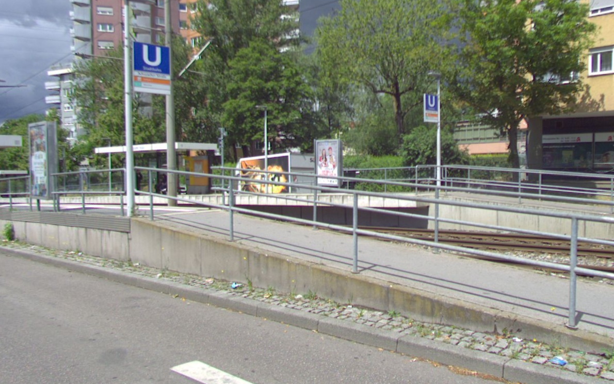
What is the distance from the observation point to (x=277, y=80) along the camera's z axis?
50.2 m

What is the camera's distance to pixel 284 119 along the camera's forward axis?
4898cm

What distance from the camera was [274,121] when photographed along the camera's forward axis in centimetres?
4821

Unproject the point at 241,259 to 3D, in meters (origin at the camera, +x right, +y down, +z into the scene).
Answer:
(-0.87, 0.88, 7.07)

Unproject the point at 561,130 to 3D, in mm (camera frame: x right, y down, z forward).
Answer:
(14474, -3369, 28130)

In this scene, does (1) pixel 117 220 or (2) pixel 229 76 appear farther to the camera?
(2) pixel 229 76

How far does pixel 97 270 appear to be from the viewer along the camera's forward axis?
9209 millimetres

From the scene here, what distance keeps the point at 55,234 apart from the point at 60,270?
2600mm

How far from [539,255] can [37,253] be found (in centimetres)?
1078

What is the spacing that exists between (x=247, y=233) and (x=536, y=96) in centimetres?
1919

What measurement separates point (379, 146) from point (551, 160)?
940 inches

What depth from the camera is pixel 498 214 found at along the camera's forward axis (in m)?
14.3

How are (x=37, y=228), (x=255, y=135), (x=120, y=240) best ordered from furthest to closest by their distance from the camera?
(x=255, y=135), (x=37, y=228), (x=120, y=240)

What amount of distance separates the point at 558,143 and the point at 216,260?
2618cm

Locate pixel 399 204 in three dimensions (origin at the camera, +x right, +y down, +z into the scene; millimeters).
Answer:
(2895, 379, 15974)

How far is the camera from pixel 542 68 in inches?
844

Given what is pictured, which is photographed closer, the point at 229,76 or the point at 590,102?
the point at 590,102

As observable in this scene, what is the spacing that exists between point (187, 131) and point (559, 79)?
4279 cm

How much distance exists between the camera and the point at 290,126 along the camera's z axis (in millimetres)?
50244

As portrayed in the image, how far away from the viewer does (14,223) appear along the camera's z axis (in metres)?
14.7

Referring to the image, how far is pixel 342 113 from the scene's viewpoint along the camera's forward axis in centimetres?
6347

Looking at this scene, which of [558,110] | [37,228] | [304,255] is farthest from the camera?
[558,110]

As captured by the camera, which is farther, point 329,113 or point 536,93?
point 329,113
